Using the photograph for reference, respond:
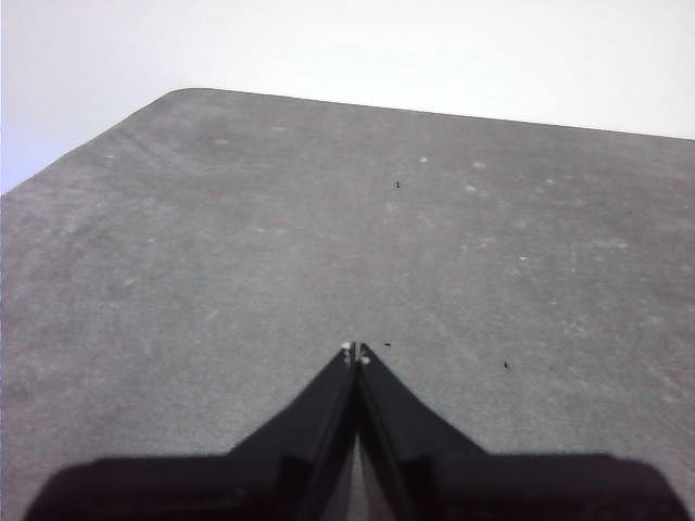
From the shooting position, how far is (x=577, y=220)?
1.554 feet

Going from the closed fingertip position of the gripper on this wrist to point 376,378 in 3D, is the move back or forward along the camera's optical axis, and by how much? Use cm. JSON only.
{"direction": "back", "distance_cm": 2.4}

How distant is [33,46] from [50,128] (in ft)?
0.396

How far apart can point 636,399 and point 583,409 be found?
3.6 centimetres

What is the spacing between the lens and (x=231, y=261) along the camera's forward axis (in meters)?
0.371

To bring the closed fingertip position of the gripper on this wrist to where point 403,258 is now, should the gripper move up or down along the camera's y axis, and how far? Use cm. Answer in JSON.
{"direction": "up", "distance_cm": 2.9}

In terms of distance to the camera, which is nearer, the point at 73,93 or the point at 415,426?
the point at 415,426

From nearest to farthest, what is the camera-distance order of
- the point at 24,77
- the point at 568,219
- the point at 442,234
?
the point at 442,234 → the point at 568,219 → the point at 24,77

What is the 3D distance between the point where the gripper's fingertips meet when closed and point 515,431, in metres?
0.163

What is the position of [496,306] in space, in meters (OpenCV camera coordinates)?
(0.100, 0.032, 0.348)

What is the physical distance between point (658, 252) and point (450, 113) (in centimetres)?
39.5

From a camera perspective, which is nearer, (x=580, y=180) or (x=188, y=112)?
(x=580, y=180)

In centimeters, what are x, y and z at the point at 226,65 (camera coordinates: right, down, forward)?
(-18.9, -28.7, 72.7)

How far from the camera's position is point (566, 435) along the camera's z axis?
259 millimetres

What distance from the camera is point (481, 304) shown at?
34.9cm

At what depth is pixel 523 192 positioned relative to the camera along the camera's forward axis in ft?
1.712

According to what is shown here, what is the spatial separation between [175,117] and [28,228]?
29.7cm

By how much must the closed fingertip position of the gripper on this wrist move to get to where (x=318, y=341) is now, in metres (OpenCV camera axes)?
(-0.023, 0.023, 0.172)

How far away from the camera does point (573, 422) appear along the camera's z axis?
267 mm

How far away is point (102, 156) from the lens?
51.4cm

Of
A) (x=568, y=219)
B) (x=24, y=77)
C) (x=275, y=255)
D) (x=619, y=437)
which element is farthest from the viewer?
(x=24, y=77)

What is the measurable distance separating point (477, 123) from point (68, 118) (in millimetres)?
622

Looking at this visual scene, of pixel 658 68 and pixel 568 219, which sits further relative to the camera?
pixel 658 68

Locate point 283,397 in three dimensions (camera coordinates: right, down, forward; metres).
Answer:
(-0.038, 0.074, 0.265)

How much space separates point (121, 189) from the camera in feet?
1.491

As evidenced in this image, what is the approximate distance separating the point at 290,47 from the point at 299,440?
0.715 metres

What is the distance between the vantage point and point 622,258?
419 millimetres
